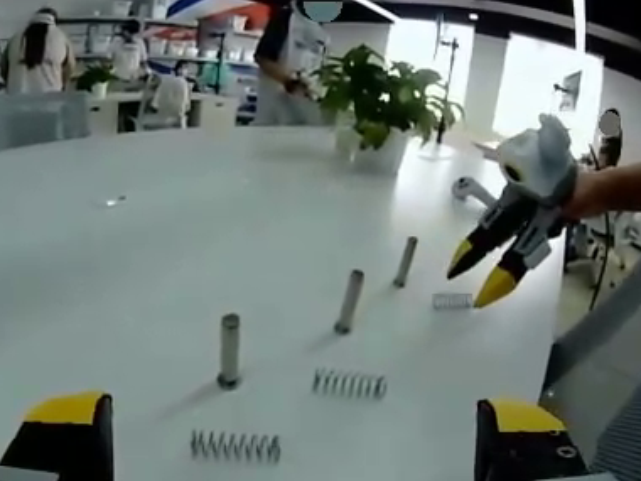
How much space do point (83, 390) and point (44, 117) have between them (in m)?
1.035

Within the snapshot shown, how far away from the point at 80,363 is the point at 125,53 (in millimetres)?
3932

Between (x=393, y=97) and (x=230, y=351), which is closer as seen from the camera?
(x=230, y=351)

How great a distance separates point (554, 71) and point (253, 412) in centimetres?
559.0

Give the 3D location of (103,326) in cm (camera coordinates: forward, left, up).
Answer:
(24.7, 17.6, -7.1)

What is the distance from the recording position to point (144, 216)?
45.1 centimetres

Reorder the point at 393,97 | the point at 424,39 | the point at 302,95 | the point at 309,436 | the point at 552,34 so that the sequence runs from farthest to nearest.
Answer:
the point at 424,39 > the point at 552,34 > the point at 302,95 > the point at 393,97 > the point at 309,436

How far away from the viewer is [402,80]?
82.5cm

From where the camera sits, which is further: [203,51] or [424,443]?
[203,51]

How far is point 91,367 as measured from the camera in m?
0.206

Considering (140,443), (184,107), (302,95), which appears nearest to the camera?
(140,443)

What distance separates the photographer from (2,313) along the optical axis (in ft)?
0.711

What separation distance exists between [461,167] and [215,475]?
1376 mm

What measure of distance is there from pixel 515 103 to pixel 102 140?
17.034ft

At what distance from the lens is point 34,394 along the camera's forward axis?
0.543ft

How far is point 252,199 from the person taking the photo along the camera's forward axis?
577 millimetres

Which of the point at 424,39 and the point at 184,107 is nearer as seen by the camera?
the point at 184,107

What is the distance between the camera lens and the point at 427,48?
508.2 centimetres

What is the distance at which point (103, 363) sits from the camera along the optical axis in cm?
21.3

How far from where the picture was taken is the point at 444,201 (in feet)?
2.565

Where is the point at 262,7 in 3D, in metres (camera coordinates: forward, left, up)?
(4.833, 0.898, 3.757)

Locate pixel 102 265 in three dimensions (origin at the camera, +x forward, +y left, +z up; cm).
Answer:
(32.3, 22.7, -2.7)

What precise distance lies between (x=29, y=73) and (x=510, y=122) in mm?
5456
